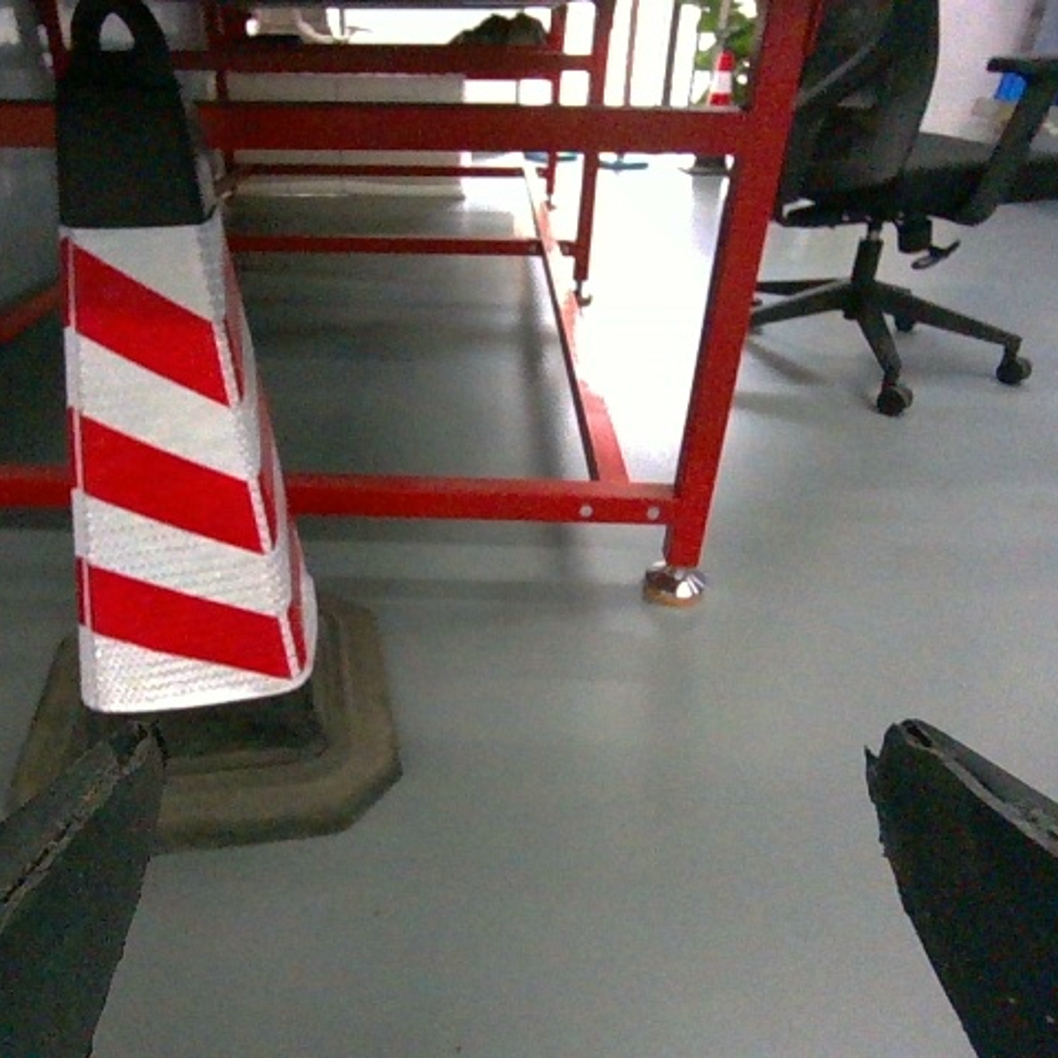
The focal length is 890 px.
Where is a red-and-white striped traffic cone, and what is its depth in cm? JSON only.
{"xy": [195, 585], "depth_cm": 76.1}
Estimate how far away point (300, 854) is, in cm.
79.8
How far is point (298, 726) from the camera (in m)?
0.841
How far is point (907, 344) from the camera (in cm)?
204.4
